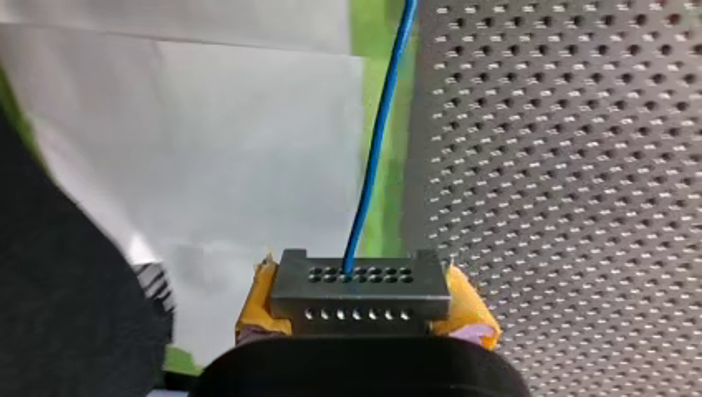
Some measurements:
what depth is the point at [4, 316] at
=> 19.0 inches
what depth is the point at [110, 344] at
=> 23.3 inches
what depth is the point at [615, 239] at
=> 16.9 inches
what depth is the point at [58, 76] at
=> 19.6 inches
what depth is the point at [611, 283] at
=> 17.7 inches
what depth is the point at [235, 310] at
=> 24.5 inches
